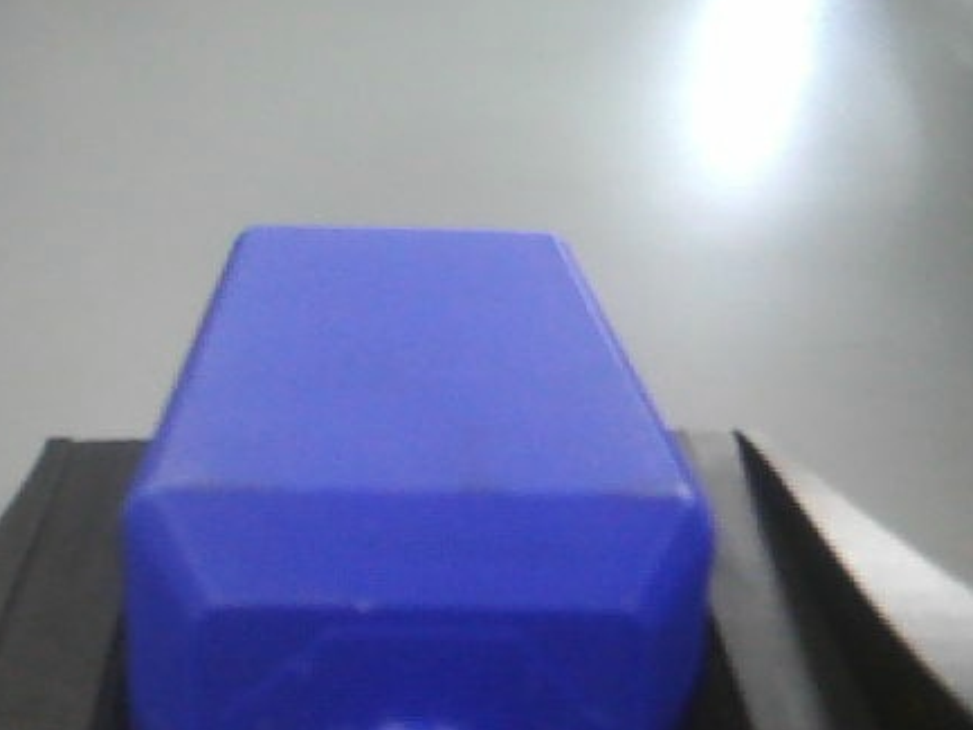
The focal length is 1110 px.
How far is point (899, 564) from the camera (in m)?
0.10
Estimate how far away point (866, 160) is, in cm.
183.7
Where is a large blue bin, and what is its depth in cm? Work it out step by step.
Position in the image: (416, 519)
Opposite edges: (126, 506), (704, 506)
Span in the image = 704 - 126 = 578 px
Real span ≈ 4.1 cm
Depth = focal length · real span / span in the image = 1110 · 4.1 / 578 = 7.9 cm
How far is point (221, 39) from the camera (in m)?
2.07
